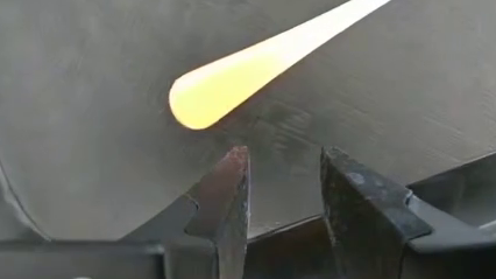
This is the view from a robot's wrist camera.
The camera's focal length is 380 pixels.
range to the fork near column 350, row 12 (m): 0.13
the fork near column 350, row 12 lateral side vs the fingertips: right
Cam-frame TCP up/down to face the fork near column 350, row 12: up
